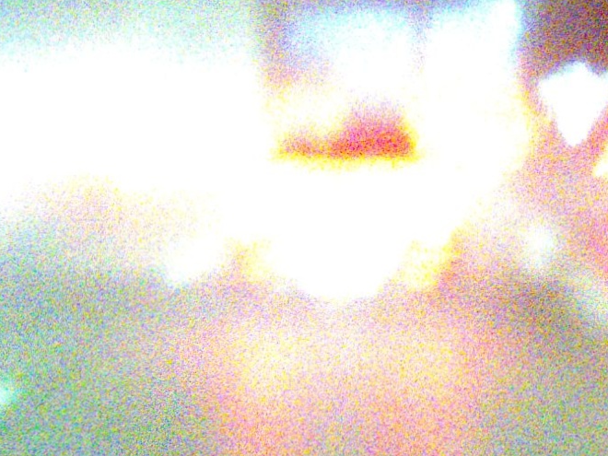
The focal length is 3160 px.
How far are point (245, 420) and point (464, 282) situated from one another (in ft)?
22.0

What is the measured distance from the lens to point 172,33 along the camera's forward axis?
194 feet

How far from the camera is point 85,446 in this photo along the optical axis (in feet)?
47.3

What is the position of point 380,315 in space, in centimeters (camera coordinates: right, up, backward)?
(52, -59, -2137)

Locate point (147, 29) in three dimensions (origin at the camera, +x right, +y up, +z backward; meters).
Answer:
(-2.92, 3.69, -59.32)

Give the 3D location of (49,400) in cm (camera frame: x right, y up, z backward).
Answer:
(-135, -91, -1688)

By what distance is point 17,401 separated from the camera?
16522mm

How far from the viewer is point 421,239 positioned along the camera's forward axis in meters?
21.5

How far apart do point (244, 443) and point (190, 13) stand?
4518 centimetres

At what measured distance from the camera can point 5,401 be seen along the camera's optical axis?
17.0 m

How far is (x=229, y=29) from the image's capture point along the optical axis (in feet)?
194

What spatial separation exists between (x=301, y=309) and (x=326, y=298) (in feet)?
0.69

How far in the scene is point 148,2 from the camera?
59.2 m

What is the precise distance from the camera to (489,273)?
21466 mm

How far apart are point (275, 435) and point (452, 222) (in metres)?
7.02

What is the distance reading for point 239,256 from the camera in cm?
2155
